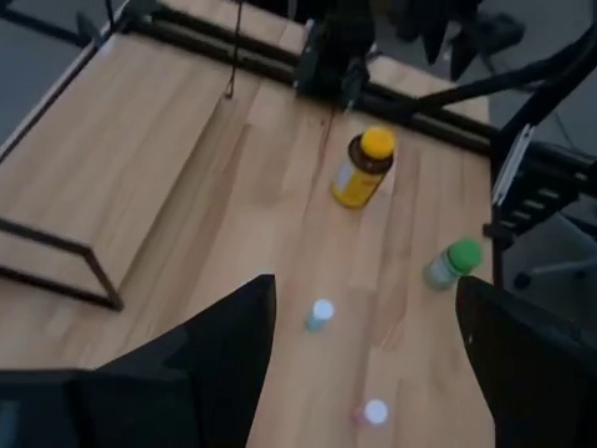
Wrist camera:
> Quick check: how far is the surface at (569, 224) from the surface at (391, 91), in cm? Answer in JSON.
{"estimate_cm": 153.6}
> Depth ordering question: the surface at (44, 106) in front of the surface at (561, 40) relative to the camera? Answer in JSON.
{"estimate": true}
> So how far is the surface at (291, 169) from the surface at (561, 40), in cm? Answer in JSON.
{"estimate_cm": 308.5}
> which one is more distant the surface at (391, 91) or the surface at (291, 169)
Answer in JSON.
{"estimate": "surface at (391, 91)"}
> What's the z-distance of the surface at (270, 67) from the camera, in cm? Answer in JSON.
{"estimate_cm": 75.9}
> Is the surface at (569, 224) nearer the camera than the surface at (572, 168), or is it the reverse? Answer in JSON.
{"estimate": "surface at (572, 168)"}
